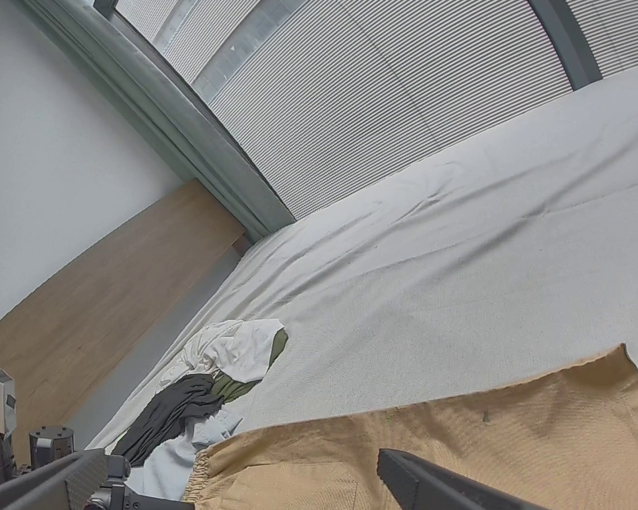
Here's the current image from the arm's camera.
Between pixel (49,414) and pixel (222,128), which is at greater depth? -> Pixel (222,128)
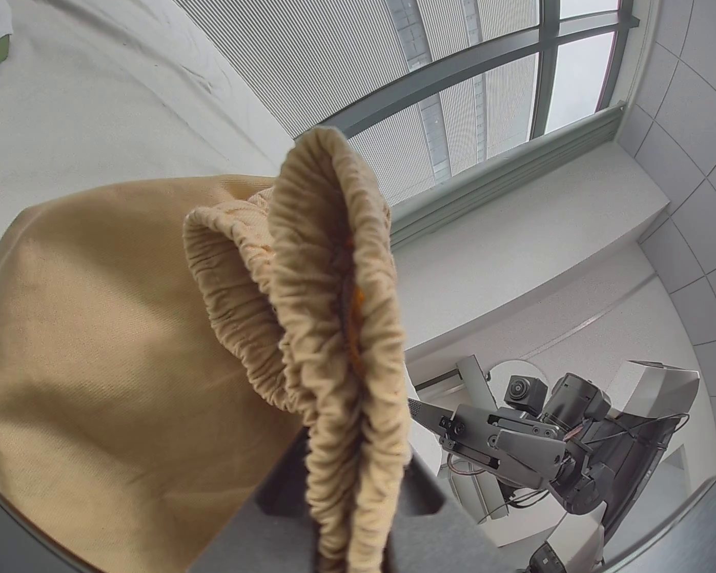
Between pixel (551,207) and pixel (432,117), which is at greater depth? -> Pixel (551,207)
